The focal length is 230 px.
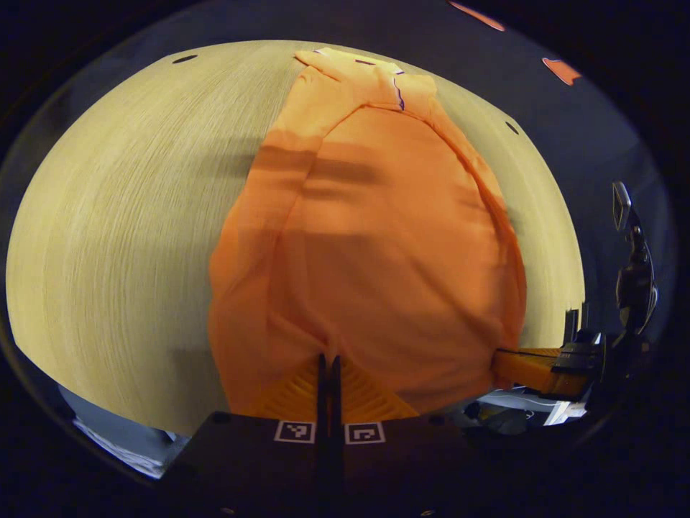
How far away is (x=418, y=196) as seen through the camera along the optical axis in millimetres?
201

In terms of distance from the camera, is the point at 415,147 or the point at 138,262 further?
the point at 415,147

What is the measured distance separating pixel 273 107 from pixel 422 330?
0.912ft

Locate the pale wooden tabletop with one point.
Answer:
[114, 237]

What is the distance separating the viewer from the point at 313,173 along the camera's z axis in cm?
17.5

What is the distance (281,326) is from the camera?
0.456 feet

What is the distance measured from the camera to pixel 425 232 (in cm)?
19.4

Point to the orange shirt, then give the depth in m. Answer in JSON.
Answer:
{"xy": [373, 244], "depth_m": 0.176}

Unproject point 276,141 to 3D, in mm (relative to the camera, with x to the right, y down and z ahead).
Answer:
(-56, -114, 165)

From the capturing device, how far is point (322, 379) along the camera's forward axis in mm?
106

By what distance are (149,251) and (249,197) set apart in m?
0.086

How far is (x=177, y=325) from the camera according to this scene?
118mm

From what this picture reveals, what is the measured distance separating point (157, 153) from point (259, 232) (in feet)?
0.456

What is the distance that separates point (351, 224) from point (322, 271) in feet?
0.157

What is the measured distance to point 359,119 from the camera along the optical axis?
0.670 ft

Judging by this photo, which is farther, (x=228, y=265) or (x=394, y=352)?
(x=394, y=352)

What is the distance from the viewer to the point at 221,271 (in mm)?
132

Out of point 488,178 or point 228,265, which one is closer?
point 228,265

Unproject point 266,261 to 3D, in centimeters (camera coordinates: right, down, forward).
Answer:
(-5.2, 0.2, 14.5)
